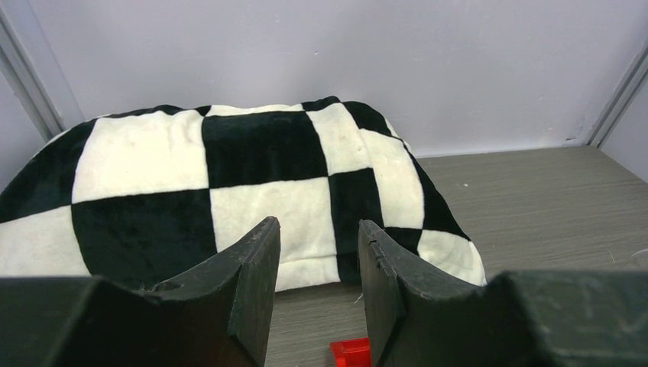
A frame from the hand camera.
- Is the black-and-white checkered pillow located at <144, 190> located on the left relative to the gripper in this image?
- Yes
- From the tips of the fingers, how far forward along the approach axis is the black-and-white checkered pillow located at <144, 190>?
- About 15.6 cm along the axis.
